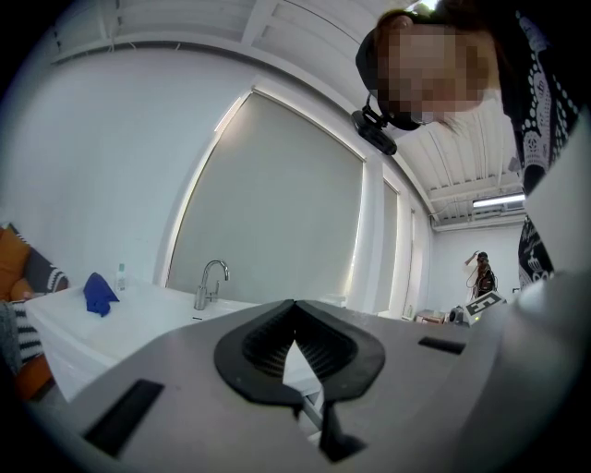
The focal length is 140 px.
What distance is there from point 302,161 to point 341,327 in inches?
52.00

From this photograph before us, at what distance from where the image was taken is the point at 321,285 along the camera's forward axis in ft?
3.864

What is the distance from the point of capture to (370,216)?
142.1cm

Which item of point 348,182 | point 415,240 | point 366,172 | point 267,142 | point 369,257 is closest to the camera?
point 267,142

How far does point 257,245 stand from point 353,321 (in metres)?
0.907

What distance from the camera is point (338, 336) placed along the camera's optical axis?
61mm

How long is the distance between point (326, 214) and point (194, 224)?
3.457 ft

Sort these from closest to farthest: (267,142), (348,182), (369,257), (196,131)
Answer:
(196,131)
(267,142)
(369,257)
(348,182)

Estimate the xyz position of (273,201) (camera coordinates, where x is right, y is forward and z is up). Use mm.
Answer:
(-145, 1015, 246)

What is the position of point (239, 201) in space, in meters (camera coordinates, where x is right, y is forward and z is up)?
(-0.364, 0.896, 0.224)

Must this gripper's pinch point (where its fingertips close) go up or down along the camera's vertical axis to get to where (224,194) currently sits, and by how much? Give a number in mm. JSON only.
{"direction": "up", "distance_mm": 322}

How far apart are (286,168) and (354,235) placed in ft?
3.195

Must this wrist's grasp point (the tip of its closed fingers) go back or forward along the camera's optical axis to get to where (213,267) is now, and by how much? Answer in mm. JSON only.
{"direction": "forward", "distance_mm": 675}

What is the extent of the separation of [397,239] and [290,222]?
1.920 metres

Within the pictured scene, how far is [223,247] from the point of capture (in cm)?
82.7

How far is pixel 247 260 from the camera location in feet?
2.930

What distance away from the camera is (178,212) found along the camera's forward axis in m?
0.663

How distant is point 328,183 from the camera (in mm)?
1303

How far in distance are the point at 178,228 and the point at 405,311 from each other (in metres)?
3.461

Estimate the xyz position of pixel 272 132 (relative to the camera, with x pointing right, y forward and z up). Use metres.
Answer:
(-0.179, 1.057, 0.901)

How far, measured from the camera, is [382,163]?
1624 millimetres

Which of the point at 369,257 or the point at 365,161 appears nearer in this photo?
the point at 369,257

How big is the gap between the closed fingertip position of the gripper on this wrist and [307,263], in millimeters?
1028

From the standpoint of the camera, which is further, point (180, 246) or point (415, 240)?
point (415, 240)

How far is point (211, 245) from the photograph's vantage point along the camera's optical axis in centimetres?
78.9

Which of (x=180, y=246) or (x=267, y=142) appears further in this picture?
(x=267, y=142)

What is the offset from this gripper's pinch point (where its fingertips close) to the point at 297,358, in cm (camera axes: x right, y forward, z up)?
(0.7, 26.5, -36.5)
